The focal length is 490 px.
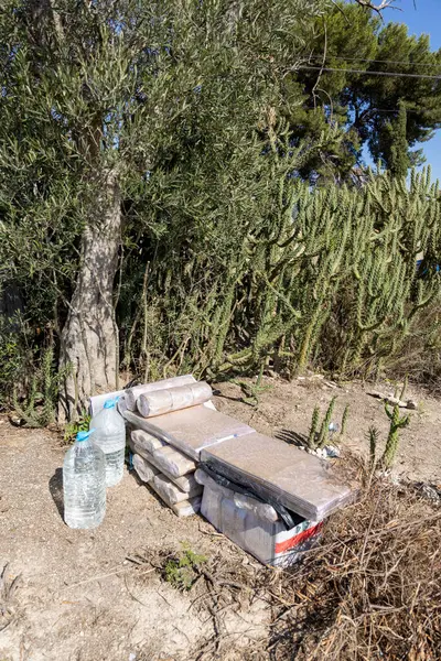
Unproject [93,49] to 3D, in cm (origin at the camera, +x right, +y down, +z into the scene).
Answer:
(-84, -186, 324)

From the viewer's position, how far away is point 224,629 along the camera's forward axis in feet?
7.16

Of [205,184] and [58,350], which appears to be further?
[58,350]

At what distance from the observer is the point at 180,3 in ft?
9.80

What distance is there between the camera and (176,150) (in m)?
3.51

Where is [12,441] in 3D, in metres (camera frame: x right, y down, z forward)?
(-1.65, 0.88, 3.88)

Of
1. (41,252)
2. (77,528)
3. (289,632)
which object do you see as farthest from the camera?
(41,252)

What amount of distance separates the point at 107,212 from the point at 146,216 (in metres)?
0.28

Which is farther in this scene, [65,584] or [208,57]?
[208,57]

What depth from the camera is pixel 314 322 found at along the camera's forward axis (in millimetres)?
5449

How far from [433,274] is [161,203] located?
4721 millimetres

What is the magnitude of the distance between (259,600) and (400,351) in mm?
4472

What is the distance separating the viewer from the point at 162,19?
3.06 m

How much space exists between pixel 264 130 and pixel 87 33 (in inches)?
95.7

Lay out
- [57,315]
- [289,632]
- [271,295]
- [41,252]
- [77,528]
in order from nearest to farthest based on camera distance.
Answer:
[289,632] < [77,528] < [41,252] < [57,315] < [271,295]

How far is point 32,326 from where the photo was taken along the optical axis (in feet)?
14.4

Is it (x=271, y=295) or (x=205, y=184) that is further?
(x=271, y=295)

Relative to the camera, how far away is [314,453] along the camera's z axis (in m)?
3.79

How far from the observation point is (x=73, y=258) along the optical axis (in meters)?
4.05

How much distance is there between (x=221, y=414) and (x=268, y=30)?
9.04ft

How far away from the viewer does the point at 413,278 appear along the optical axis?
6.70 meters

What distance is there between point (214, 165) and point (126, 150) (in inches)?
28.9

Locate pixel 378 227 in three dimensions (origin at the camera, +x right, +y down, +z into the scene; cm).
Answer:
(231, -150, 715)
